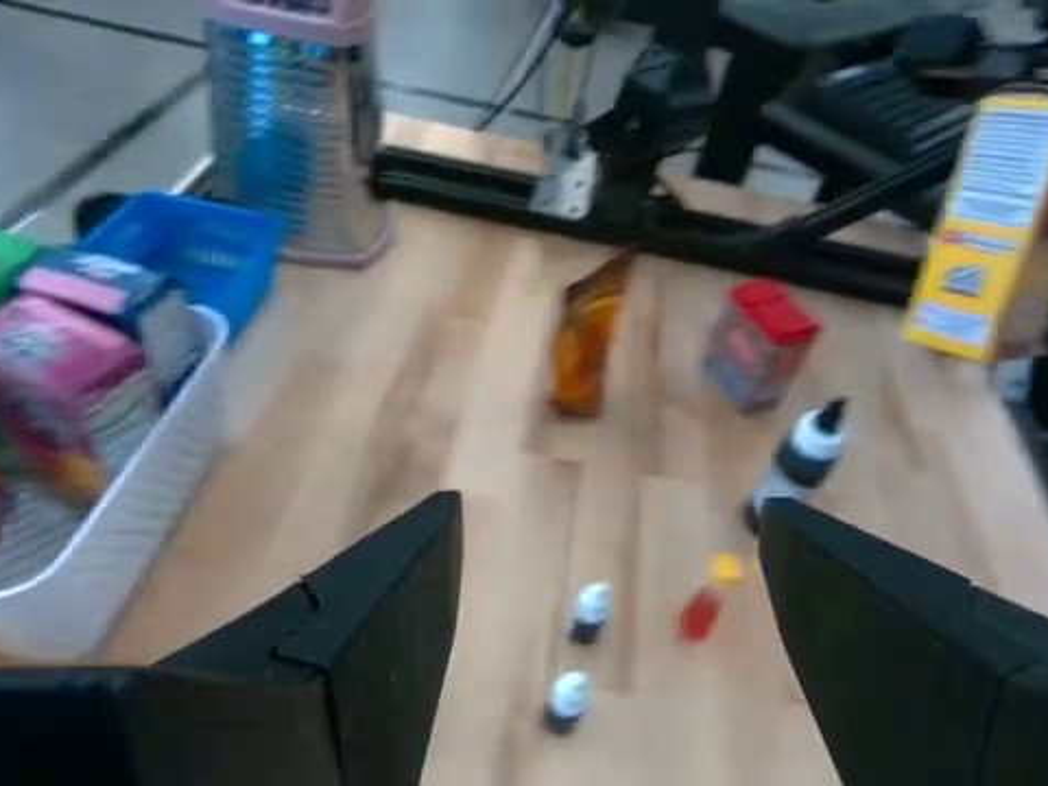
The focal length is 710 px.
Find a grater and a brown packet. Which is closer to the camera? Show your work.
Grater: pixel (298, 112), depth ≈ 53.1 cm
Brown packet: pixel (594, 295), depth ≈ 46.7 cm
Comparison: 46.7 < 53.1
Closer to the camera: brown packet
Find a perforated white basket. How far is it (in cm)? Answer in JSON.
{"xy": [36, 608], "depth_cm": 29.0}
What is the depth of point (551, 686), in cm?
37.8
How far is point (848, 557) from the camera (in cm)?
8.3
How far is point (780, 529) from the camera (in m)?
0.100
